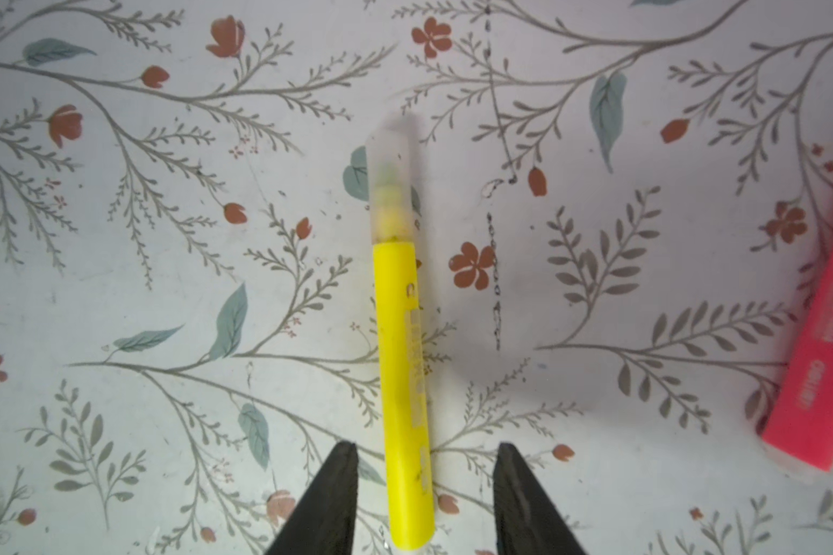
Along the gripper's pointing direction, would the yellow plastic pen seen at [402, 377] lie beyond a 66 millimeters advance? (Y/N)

N

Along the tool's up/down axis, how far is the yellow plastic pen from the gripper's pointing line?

1 millimeter up

